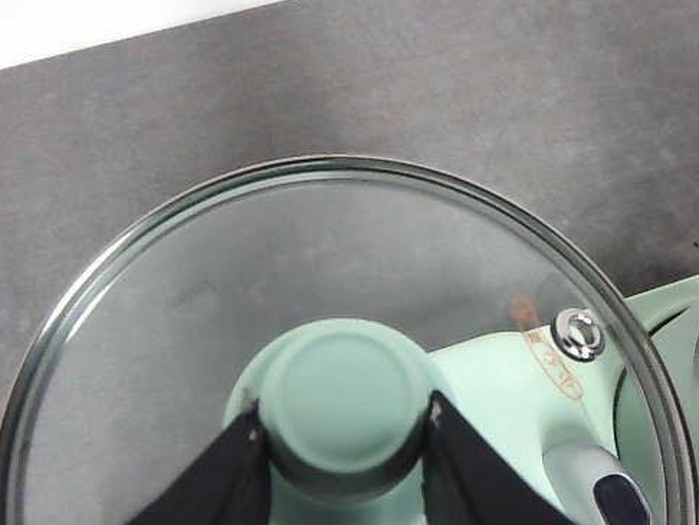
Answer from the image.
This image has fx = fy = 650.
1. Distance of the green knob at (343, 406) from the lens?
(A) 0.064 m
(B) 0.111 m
(B) 0.111 m
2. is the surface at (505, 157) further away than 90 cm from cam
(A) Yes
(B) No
(B) No
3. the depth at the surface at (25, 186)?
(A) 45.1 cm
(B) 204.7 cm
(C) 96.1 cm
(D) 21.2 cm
(A) 45.1 cm
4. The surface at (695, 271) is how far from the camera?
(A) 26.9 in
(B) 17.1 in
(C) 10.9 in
(B) 17.1 in
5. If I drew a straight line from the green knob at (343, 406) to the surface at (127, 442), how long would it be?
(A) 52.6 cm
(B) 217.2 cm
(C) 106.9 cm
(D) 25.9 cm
(D) 25.9 cm
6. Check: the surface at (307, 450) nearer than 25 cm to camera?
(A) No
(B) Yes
(B) Yes
